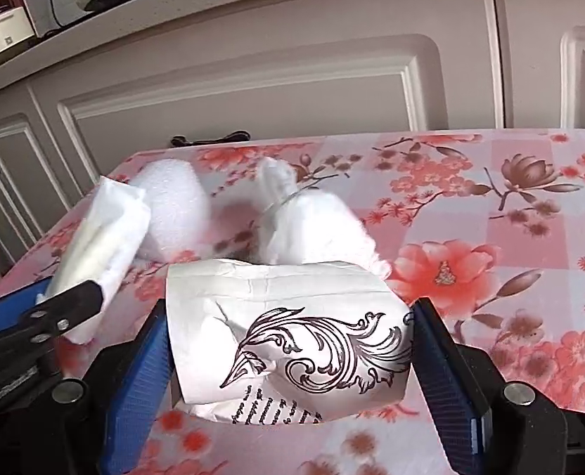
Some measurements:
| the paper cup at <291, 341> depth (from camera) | 0.11 m |
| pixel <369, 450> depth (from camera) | 0.19 m |
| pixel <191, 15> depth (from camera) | 0.44 m |
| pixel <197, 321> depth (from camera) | 0.11 m |
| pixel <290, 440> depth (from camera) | 0.20 m |
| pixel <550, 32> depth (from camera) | 0.31 m |
